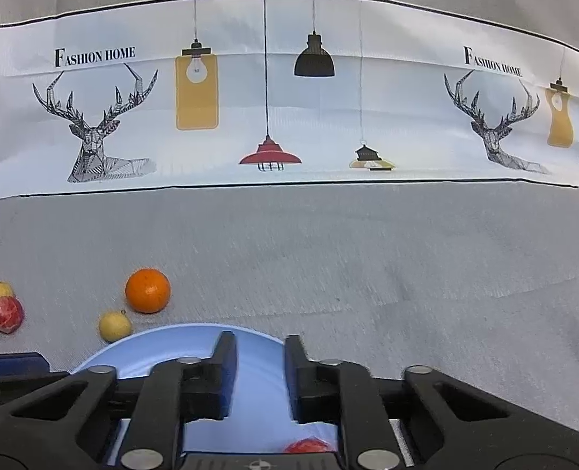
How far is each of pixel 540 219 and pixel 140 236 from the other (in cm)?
48.2

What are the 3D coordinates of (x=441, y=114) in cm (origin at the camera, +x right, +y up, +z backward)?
(23.8, 18.8, -57.4)

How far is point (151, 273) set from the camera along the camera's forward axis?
31.8cm

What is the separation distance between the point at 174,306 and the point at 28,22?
19.89 inches

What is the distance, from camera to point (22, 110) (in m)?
0.484

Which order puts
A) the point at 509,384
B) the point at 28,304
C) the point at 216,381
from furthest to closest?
the point at 28,304 > the point at 509,384 > the point at 216,381

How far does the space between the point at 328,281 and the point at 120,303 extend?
0.181 metres

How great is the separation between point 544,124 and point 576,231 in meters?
0.247

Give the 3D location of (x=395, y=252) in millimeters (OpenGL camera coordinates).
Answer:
(104, -17, -383)

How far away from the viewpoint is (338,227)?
414mm

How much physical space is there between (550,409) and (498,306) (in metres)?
0.112

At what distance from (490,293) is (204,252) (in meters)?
0.273

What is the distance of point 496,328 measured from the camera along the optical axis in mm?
305

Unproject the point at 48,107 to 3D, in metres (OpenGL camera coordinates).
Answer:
(-0.355, 0.195, -0.499)

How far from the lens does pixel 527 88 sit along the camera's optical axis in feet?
1.836

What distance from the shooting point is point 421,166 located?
20.92 inches

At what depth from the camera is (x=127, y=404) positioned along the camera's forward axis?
82mm

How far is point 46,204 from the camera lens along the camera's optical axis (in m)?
0.433

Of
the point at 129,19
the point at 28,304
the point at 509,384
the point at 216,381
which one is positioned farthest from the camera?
the point at 129,19

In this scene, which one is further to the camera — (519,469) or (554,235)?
(554,235)

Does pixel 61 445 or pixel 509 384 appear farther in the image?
pixel 509 384

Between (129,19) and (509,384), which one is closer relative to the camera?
(509,384)

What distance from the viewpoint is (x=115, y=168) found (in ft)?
1.651
